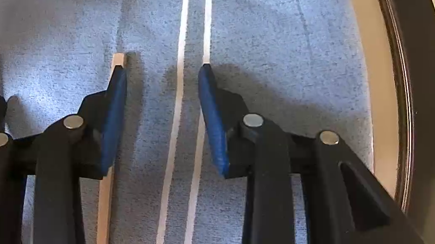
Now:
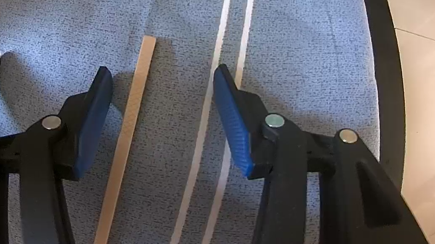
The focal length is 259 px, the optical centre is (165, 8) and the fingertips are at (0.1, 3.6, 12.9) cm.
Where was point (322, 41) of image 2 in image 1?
[289, 22]
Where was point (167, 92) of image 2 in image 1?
[141, 100]
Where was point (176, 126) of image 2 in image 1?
[151, 129]
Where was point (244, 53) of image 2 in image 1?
[208, 50]
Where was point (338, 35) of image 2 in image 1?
[307, 13]
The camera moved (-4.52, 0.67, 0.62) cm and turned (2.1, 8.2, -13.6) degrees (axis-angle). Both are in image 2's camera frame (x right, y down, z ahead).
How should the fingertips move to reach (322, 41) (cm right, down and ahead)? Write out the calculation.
Same point in image 1: (289, 22)
Lens distortion: too large to triangulate
Depth by eye ≈ 12.5 cm
Right of the camera ≈ 8.8 cm
Down from the camera ≈ 1.9 cm
Offset = (right, down, depth) - fingertips = (8.8, 1.9, 12.5) - (0.1, 3.6, 12.9) = (8.7, -1.7, -0.4) cm
Between the fingers? no
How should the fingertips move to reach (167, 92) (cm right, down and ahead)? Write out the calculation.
Same point in image 1: (141, 100)
Lens distortion: small
Corrected for the turn = (141, 100) rotated by (-2.1, -8.2, 13.6) degrees = (79, 101)
Disparity in x = 79 - 167 = -88 px
Pixels from centre = 79 - 165 = -86 px
Depth = (focal length * move right - pixels from centre * move ahead) / disparity = (259 * (-4.52) - (-86) * 0.62) / (-88) = (-1170.68 - (-53.32)) / (-88) = -1117.36 / (-88) = 12.7 cm
Right of the camera ≈ 0.1 cm
Down from the camera ≈ 4.3 cm
Offset = (right, down, depth) - fingertips = (0.1, 4.3, 12.7) - (0.1, 3.6, 12.9) = (0.0, 0.7, -0.2) cm
Between the fingers? yes
